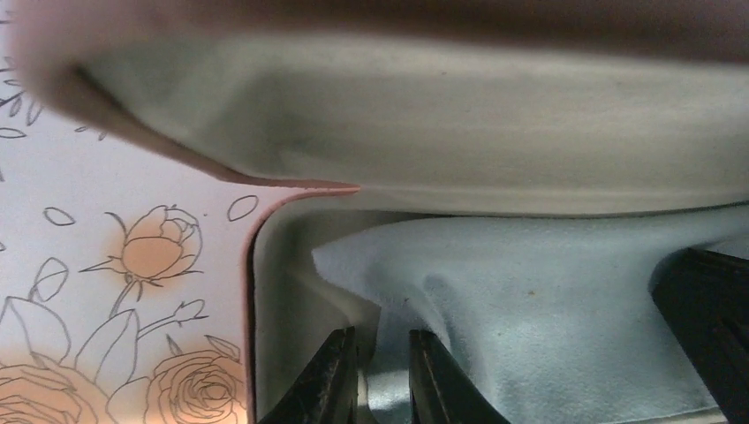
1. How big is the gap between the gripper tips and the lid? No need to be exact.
6 cm
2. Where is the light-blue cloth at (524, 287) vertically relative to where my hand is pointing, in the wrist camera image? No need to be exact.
1 cm up
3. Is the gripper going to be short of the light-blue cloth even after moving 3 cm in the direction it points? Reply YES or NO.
NO
